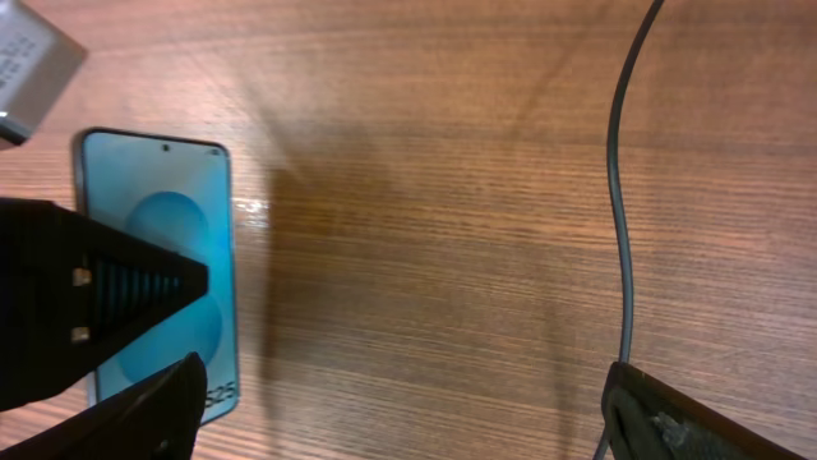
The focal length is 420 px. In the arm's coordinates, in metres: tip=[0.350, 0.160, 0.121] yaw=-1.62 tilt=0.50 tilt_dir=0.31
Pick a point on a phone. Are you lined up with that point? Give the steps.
Phone: pixel (151, 179)
Going straight down, the gripper lands at: (452, 303)
Gap right in the picture ≈ -0.130 m
Gap up in the picture ≈ 0.061 m
Picture right, in the arm's axes = (cos(yaw), sin(yaw)) = (cos(-1.62), sin(-1.62)) = (-0.049, -0.999)
Picture up, in the arm's axes = (-sin(yaw), cos(yaw)) = (0.999, -0.049)
Move = gap right * picture right + gap up * picture up = -0.130 * (-0.049, -0.999) + 0.061 * (0.999, -0.049) = (0.067, 0.127) m
Target = tip + move = (0.350, 0.160) + (0.067, 0.127) = (0.417, 0.287) m
Length of the move = sqrt(0.067^2 + 0.127^2) = 0.144 m
Lined up (within 0.02 m)? 0.144 >= 0.02, so no
